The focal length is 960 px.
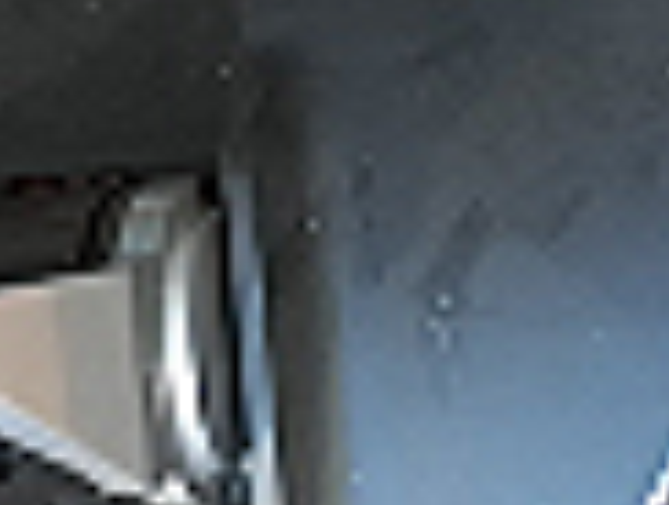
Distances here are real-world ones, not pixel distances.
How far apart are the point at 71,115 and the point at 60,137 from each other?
1.2cm

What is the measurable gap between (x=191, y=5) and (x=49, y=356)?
0.235m

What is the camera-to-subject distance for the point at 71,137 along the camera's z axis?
45.9 centimetres

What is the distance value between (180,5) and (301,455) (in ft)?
0.720

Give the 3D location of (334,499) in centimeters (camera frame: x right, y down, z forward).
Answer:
(-0.1, 10.1, 40.3)

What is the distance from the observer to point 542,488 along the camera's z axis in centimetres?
39.2

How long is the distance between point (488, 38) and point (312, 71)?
7.5 centimetres

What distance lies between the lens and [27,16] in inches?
18.60

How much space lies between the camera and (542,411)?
0.393 metres

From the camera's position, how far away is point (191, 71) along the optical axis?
0.452m

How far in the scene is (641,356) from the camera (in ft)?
1.277

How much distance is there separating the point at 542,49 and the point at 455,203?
7.2cm

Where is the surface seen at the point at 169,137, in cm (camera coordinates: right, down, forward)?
(-7.9, -5.5, 45.0)

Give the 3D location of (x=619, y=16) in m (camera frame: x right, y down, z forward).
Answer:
(0.114, -0.095, 0.393)

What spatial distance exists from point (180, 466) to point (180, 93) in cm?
18.7

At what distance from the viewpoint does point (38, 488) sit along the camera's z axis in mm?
288

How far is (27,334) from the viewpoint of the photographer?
0.881 ft

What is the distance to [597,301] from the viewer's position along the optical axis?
39.2 cm
